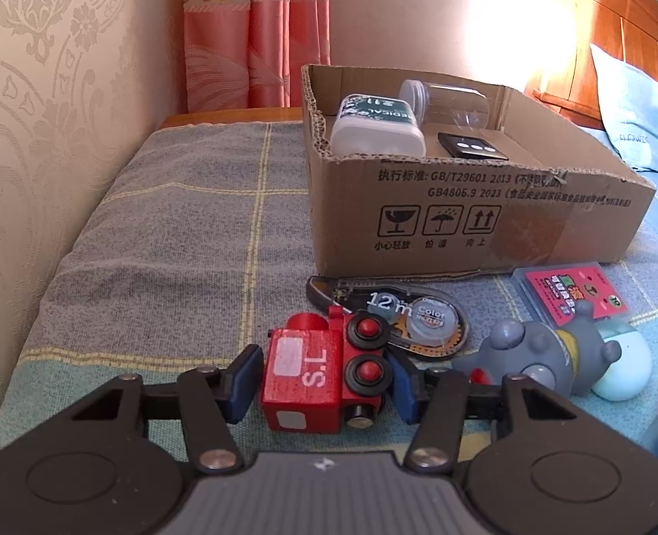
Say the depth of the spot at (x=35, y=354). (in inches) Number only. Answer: 5.7
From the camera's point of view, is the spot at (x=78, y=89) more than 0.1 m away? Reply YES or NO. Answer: YES.
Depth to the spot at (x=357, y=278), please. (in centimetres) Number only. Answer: 19.8
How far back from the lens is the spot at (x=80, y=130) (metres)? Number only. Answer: 0.237
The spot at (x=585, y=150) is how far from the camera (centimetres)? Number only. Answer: 25.5
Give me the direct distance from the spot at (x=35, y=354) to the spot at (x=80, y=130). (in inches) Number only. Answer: 7.7
